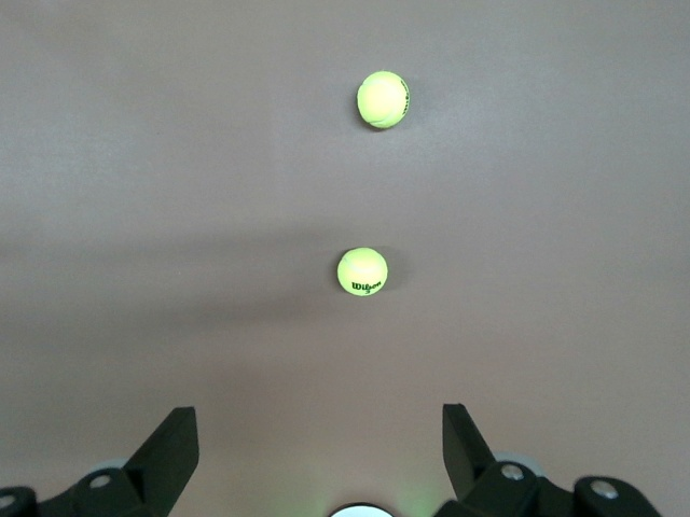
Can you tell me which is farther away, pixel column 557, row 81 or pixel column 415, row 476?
pixel column 415, row 476
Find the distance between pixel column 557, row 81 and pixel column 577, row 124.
6.4cm
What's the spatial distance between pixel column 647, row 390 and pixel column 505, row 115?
48.3cm
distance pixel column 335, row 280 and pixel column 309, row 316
6.8cm
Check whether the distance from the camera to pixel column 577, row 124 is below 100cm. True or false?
true
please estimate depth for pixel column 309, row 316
63.2cm
